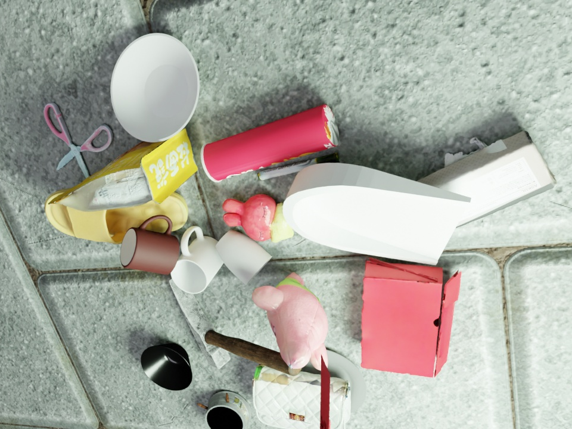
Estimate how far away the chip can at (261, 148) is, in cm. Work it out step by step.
Edge pixels: (201, 163), (335, 122)
True size across the line of sight ≈ 22.7 cm
Size in pixels = √((335 - 201)² + (163 - 122)²) = 140 px
Focal length ≈ 550 px
Distance = focal length · true size / size in pixels = 550 · 22.7 / 140 = 89.2 cm
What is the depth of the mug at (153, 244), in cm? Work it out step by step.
Edge pixels: (120, 248), (180, 248)
True size across the line of sight ≈ 10.7 cm
Size in pixels = 180 - 120 = 60 px
Distance = focal length · true size / size in pixels = 550 · 10.7 / 60 = 98.1 cm
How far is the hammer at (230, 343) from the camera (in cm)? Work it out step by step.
Edge pixels: (169, 285), (298, 372)
True size across the line of sight ≈ 29.3 cm
Size in pixels = √((298 - 169)² + (372 - 285)²) = 156 px
Distance = focal length · true size / size in pixels = 550 · 29.3 / 156 = 103.3 cm
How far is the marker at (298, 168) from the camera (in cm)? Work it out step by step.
Edge pixels: (257, 176), (339, 156)
True size across the line of sight ≈ 14.1 cm
Size in pixels = √((339 - 257)² + (176 - 156)²) = 84 px
Distance = focal length · true size / size in pixels = 550 · 14.1 / 84 = 92.3 cm
